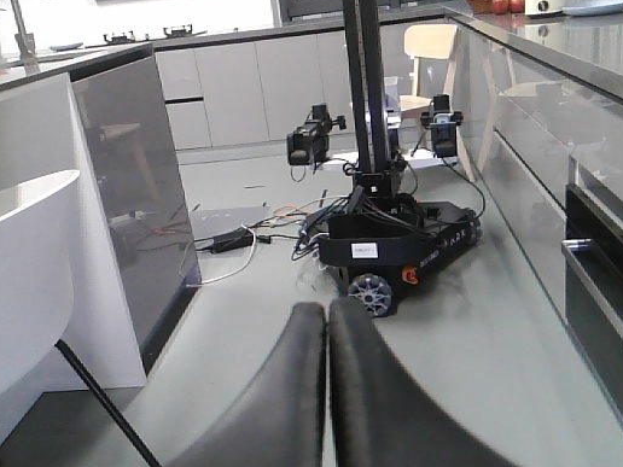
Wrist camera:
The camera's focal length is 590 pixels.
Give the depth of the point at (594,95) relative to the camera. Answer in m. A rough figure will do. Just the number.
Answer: 1.1
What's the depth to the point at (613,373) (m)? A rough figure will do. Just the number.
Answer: 1.3
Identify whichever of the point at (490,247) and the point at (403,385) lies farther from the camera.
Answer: point at (490,247)
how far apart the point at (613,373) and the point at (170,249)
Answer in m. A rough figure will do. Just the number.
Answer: 1.4
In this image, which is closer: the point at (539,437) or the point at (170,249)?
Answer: point at (539,437)
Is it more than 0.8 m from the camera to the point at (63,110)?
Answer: Yes
